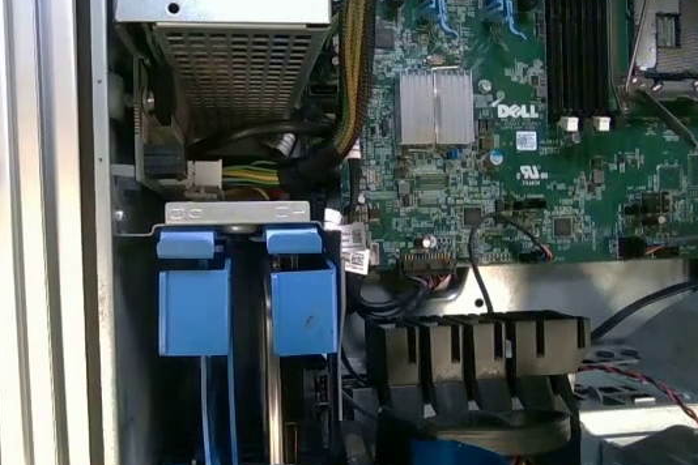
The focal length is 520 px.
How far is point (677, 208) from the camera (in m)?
0.32
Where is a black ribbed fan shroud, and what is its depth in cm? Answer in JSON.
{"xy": [473, 357], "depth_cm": 22.9}
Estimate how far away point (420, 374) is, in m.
0.23
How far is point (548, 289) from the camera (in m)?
0.32
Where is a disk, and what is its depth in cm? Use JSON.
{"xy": [305, 303], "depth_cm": 15.9}
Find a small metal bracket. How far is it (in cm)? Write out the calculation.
Location: (238, 213)
Edges: (165, 213), (310, 213)
Apparent span = 310 - 165 = 145 px
Actual span ≈ 4.4 cm
Distance = focal length × actual span / apparent span = 520 × 4.4 / 145 = 15.8 cm
